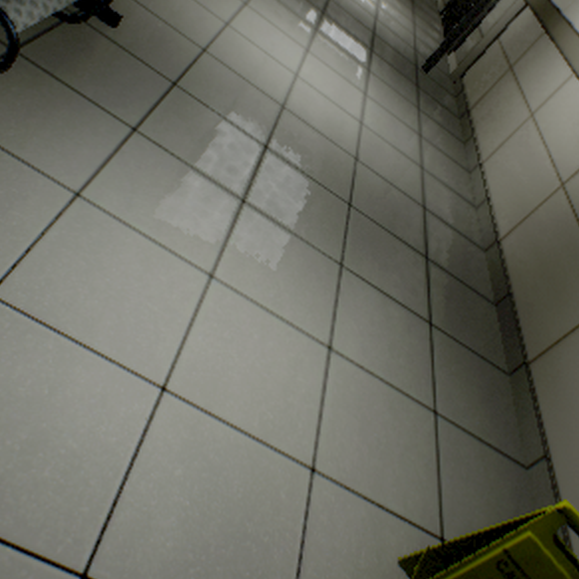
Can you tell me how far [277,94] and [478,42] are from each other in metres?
3.54

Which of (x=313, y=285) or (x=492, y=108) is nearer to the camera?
(x=313, y=285)

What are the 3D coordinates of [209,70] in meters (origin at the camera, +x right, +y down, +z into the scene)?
(-0.39, -1.11, 3.13)

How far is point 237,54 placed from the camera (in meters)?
3.44

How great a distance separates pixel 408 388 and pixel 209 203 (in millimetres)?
1035

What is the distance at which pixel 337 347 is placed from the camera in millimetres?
2374

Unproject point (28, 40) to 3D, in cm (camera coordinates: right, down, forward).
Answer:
(-98, -96, 243)

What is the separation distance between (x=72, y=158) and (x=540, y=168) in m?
2.74

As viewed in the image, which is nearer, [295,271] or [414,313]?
[295,271]

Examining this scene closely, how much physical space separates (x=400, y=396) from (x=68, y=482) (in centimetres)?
125

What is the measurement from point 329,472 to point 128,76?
5.84 feet

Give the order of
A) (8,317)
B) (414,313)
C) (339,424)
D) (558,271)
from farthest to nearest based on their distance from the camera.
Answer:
(558,271), (414,313), (339,424), (8,317)

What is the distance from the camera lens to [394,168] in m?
3.74

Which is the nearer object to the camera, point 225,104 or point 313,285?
point 313,285

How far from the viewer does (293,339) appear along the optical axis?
226 cm

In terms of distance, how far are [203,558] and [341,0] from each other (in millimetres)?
5058

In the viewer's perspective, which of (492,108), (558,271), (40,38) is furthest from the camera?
(492,108)

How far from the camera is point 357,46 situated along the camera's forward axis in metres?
4.85

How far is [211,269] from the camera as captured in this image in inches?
88.1

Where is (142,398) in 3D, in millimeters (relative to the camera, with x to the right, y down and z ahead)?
(-373, 270, 1777)

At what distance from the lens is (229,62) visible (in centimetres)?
332

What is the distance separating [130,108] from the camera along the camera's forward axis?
254cm

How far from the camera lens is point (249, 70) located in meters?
3.40
